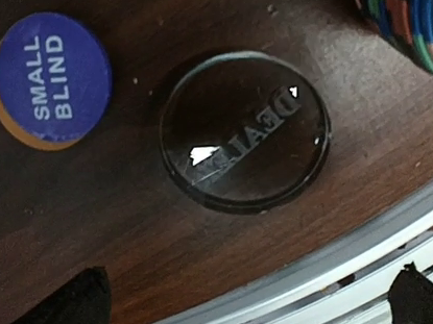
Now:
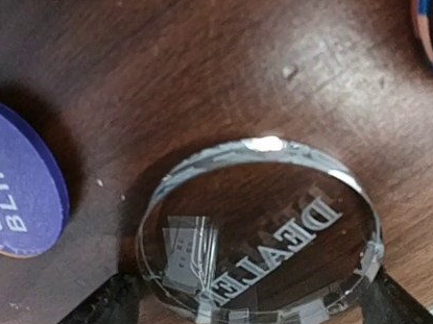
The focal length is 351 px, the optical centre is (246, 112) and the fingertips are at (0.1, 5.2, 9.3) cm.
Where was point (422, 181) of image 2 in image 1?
[358, 95]
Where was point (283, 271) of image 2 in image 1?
[260, 151]
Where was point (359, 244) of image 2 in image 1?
[314, 134]
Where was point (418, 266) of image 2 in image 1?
[361, 169]
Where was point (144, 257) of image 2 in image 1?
[161, 137]
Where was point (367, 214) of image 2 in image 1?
[319, 107]
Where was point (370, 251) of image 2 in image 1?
[322, 138]
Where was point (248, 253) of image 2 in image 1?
[237, 132]
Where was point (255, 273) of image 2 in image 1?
[240, 151]
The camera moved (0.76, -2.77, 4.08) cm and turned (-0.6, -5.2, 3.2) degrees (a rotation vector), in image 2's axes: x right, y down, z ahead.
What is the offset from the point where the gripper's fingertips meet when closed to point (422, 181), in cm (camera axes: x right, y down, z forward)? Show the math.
Match in image 1: (358, 95)
Lens distortion: too large to triangulate
Depth ≈ 8.0 cm
Right of the camera ≈ 4.4 cm
Down from the camera ≈ 1.7 cm
Offset = (right, down, depth) - fingertips = (4.4, 1.7, 8.0) - (0.1, 5.2, 9.3) = (4.3, -3.5, -1.3) cm
Between the fingers? no
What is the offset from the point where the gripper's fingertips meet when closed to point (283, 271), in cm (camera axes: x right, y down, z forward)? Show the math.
Match in image 1: (260, 151)
Lens distortion: too large to triangulate
Depth ≈ 8.2 cm
Right of the camera ≈ 0.9 cm
Down from the camera ≈ 4.0 cm
Offset = (right, down, depth) - fingertips = (0.9, 4.0, 8.2) - (0.1, 5.2, 9.3) = (0.8, -1.2, -1.1) cm
Between the fingers? maybe
